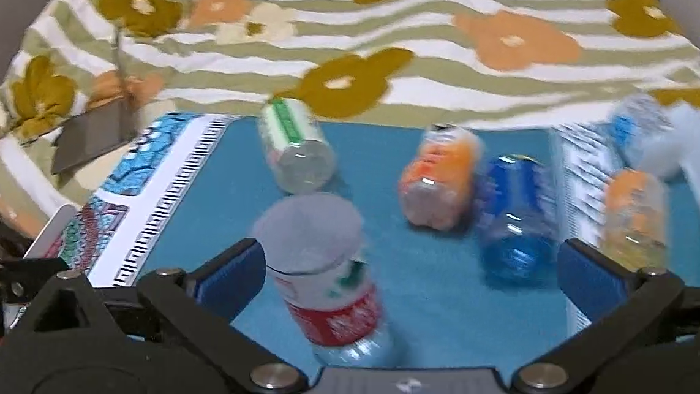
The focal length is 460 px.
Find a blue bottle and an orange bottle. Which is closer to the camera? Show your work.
Blue bottle: at (514, 223), depth ≈ 32.2 cm
Orange bottle: at (441, 174), depth ≈ 37.3 cm
Compare the depths: 32.2 < 37.3
Closer: blue bottle
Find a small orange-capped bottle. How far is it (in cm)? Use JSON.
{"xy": [634, 217], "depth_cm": 31.2}
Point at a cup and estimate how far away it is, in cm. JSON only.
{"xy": [327, 279], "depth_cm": 23.4}
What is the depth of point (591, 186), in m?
0.420
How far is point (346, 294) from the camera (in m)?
0.247
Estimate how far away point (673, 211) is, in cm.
37.7
